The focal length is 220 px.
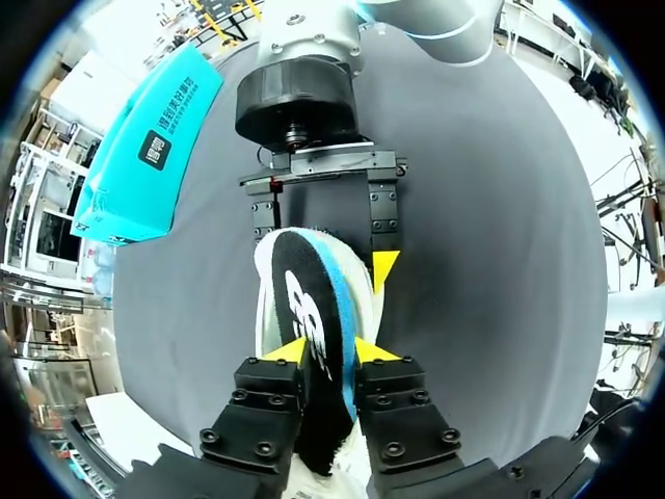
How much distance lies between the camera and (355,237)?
212 millimetres

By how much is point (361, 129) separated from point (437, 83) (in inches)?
6.21

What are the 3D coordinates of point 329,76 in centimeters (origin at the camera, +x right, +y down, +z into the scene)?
(0.0, -9.1, 8.5)

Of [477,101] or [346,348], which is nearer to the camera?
[346,348]

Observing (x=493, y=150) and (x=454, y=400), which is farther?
(x=493, y=150)

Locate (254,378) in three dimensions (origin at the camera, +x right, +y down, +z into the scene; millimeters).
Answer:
(-30, 49, 73)

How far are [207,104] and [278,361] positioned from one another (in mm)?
498

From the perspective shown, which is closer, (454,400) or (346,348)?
(346,348)

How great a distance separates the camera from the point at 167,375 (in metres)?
0.250

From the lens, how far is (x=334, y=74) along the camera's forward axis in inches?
3.39

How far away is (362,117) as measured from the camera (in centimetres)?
23.7

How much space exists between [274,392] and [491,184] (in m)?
0.263

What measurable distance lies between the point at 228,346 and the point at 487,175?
1.187 feet

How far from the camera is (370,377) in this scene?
0.072 metres

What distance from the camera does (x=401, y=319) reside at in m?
0.189

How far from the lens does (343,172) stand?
0.152m

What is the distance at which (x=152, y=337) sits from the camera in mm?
270

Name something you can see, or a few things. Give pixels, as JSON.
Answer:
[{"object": "black-and-blue foam insole", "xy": [300, 286]}]
